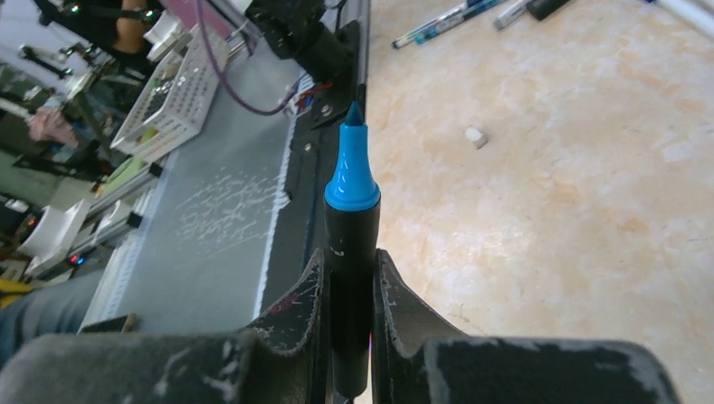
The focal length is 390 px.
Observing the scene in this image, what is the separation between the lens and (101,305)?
2.193 ft

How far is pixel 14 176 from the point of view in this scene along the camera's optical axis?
3394mm

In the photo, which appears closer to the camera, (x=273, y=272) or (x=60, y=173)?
(x=273, y=272)

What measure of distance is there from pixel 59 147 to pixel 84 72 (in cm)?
99.0

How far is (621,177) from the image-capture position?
24.8 centimetres

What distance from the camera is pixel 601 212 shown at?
24.5cm

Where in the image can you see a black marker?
[351,283]

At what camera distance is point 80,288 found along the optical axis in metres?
0.771

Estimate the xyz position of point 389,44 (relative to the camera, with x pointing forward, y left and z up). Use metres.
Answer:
(0.510, -0.043, 0.205)

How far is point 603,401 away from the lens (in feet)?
0.102

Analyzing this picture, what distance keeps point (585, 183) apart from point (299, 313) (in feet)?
0.806

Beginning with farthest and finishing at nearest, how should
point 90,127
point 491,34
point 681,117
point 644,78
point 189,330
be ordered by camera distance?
point 90,127 → point 189,330 → point 491,34 → point 644,78 → point 681,117

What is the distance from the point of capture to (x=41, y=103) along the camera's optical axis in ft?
9.370

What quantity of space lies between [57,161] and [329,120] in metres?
3.547

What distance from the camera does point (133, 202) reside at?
83.2 centimetres

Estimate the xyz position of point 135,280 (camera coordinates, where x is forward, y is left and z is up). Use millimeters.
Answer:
(628, 354, -126)

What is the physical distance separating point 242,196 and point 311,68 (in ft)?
0.644

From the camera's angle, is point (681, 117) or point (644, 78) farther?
point (644, 78)
